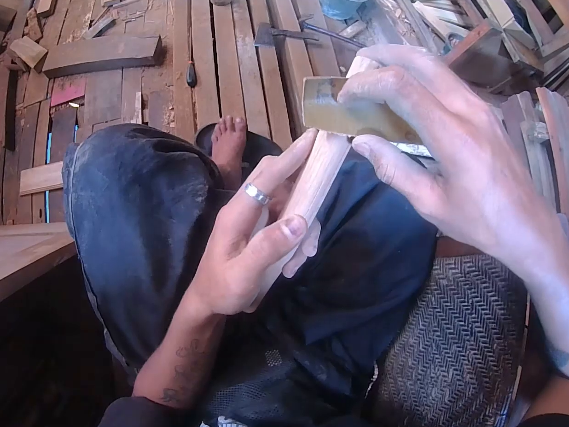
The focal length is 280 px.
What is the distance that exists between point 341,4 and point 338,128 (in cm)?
144.0

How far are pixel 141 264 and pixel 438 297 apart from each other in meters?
0.376

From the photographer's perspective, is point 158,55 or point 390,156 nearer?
point 390,156

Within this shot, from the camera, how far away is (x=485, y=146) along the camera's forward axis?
0.116 meters

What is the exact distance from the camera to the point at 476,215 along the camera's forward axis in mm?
132

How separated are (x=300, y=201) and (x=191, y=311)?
13.4 centimetres

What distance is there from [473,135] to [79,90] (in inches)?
53.29

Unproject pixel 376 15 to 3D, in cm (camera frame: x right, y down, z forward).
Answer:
(49.9, -102.0, 115.6)

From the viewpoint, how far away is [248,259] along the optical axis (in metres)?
0.181

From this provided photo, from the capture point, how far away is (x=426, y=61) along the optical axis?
135mm

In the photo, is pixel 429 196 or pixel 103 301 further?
pixel 103 301

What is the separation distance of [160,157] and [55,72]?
1.264 metres

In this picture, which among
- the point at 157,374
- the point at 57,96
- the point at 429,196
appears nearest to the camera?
the point at 429,196

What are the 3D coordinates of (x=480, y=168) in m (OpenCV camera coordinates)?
(0.100, -0.022, 0.118)

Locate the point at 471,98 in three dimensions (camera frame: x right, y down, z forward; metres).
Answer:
(0.105, -0.063, 0.123)

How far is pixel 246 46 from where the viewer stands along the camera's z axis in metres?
0.942

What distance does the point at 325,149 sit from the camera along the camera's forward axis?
0.192 m

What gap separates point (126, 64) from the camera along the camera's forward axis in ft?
3.090

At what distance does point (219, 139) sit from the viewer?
0.746 m

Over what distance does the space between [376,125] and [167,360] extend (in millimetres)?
297

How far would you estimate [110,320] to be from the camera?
27.7 cm

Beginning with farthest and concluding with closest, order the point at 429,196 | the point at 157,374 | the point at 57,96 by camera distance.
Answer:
the point at 57,96 > the point at 157,374 > the point at 429,196

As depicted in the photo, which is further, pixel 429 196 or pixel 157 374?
pixel 157 374
